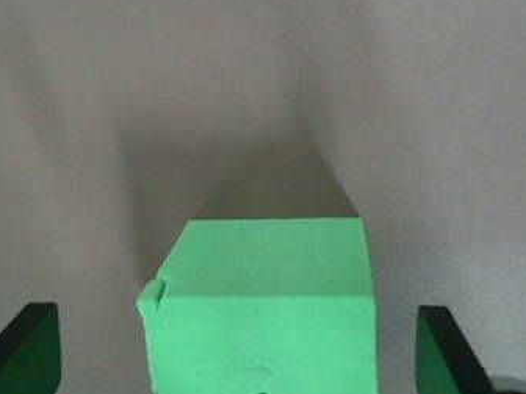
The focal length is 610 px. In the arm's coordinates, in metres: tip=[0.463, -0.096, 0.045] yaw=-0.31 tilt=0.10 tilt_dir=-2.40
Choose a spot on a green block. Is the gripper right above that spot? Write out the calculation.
Green block: pixel (262, 357)
Where the gripper would land: (237, 340)
Offset right in the picture ≈ 0.007 m
Offset up in the picture ≈ -0.002 m
Picture right, in the arm's axes = (cos(yaw), sin(yaw)) = (cos(-0.31), sin(-0.31)) = (0.952, -0.305)
Picture up, in the arm's axes = (-sin(yaw), cos(yaw)) = (0.305, 0.952)
Move = offset right * picture right + offset up * picture up = 0.007 * (0.952, -0.305) + (-0.002) * (0.305, 0.952) = (0.006, -0.004) m
New position = tip + move = (0.463, -0.096) + (0.006, -0.004) = (0.469, -0.100) m
Distance to move = sqrt(0.006^2 + (-0.004)^2) = 0.007 m
Lined up (within 0.02 m)? 0.007 < 0.02, so yes
